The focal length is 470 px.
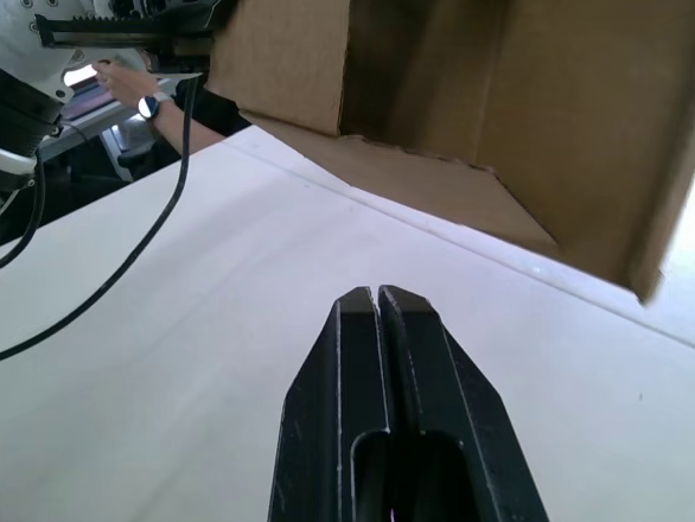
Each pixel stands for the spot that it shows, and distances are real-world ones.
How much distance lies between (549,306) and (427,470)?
0.28 meters

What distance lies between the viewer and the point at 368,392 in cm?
6.4

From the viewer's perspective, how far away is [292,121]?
0.12 metres

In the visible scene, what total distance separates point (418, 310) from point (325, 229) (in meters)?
0.36

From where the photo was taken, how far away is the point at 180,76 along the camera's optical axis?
20.7cm

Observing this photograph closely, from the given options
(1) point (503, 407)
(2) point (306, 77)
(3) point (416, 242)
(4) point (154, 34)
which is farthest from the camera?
(3) point (416, 242)

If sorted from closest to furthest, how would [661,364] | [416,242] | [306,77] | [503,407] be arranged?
[503,407], [306,77], [661,364], [416,242]

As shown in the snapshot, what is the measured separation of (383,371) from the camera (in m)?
0.07

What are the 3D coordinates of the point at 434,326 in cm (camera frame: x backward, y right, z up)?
(-7.6, 1.4, -1.1)

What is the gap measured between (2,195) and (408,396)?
0.29 metres

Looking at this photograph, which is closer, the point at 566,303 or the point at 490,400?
the point at 490,400

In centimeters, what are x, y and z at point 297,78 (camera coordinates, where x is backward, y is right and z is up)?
(-11.4, -1.2, 4.4)

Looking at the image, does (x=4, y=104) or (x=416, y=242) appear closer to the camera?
(x=4, y=104)

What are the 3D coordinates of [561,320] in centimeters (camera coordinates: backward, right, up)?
(-30.2, 14.0, -3.9)

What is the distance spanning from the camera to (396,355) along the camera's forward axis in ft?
0.24

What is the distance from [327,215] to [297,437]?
0.40 m

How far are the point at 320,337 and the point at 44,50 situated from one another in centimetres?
24.9

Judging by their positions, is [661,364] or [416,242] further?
[416,242]

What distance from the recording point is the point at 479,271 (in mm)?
360

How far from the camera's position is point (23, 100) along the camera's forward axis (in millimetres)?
246

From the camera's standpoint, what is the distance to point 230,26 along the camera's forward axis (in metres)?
0.15

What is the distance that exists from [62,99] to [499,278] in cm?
30.7

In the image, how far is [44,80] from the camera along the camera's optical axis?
248 millimetres
